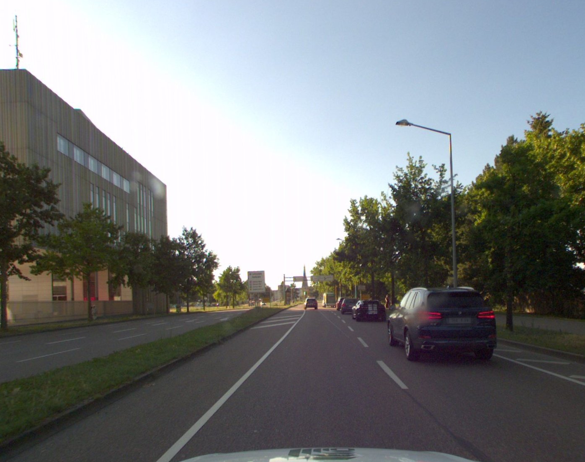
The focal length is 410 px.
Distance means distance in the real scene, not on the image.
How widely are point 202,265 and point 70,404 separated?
201 ft

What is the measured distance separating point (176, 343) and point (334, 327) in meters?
10.4

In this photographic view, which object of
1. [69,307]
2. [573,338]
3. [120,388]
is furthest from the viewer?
[69,307]

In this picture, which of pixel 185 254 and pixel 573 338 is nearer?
pixel 573 338

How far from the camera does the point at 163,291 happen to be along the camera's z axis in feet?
199

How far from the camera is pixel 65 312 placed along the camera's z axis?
1708 inches

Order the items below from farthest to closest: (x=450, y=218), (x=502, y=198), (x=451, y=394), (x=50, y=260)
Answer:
(x=50, y=260) > (x=450, y=218) > (x=502, y=198) > (x=451, y=394)

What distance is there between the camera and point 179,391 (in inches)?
252

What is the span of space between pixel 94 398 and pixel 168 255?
51.3 m

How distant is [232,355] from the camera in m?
10.6

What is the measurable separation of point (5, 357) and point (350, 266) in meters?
38.8

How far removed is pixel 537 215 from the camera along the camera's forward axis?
12715 millimetres

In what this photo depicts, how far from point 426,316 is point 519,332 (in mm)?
7870

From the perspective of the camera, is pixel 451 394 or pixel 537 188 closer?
pixel 451 394

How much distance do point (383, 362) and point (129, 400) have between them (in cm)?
543

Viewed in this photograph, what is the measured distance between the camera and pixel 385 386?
6.42 m

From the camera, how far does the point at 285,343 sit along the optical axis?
1344 cm

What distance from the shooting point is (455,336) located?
26.2 feet

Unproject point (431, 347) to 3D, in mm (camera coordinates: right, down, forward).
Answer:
(2884, 2375, 8011)

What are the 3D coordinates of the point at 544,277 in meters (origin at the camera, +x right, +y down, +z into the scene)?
(13.67, 2.45, 21.14)

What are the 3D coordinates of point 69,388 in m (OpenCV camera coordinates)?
(-3.30, 2.31, 5.94)

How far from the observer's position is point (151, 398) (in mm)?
6090

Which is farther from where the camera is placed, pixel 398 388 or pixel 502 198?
pixel 502 198
